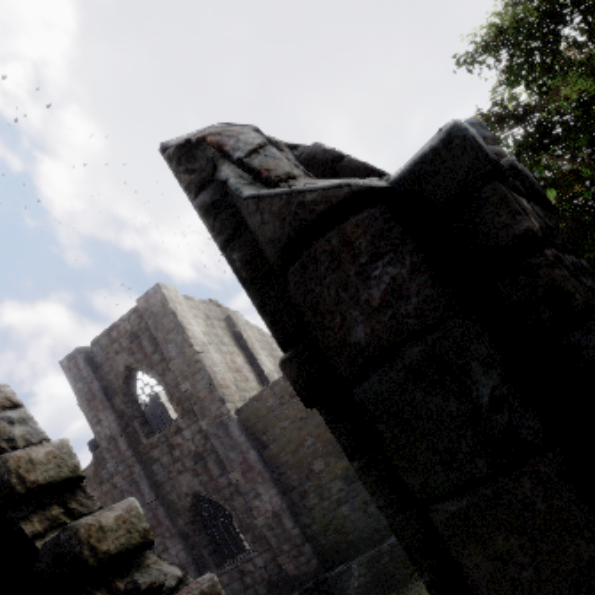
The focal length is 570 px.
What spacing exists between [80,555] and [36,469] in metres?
1.11

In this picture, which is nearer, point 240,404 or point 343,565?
point 343,565

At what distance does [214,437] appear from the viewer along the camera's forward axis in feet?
69.8

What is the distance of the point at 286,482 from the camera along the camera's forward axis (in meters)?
20.4

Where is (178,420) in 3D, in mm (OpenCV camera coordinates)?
(-4828, 4945, 22331)

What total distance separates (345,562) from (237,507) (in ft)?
15.3

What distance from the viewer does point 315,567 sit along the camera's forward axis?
1921cm

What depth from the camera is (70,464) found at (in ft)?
17.8

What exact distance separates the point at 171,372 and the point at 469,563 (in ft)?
70.3

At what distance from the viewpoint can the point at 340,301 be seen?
95.7 inches

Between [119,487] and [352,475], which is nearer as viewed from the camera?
[352,475]

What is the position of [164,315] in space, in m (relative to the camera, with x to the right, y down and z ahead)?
(-5.32, 0.79, 22.76)

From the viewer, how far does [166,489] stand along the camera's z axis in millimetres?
21992

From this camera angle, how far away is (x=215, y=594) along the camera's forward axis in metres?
4.48

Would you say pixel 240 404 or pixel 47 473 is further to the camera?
pixel 240 404

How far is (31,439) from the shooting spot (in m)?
5.65

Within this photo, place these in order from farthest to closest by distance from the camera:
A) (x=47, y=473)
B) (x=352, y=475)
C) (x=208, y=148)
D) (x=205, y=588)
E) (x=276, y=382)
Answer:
(x=276, y=382) → (x=352, y=475) → (x=47, y=473) → (x=205, y=588) → (x=208, y=148)

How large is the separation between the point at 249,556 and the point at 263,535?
107 centimetres

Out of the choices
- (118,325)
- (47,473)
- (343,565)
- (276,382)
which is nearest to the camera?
(47,473)

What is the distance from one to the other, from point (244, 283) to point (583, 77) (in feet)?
12.4

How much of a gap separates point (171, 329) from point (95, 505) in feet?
57.4

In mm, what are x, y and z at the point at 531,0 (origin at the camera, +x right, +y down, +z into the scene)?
(2200, -2726, 5941)

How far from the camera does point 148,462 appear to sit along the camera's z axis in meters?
22.4
